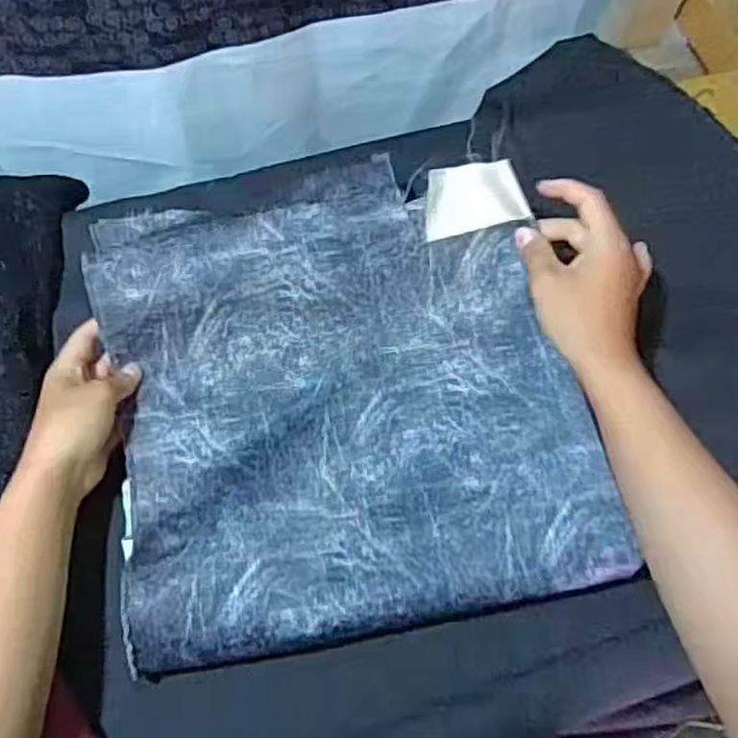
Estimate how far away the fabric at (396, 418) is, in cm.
48.9
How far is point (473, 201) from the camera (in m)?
0.498
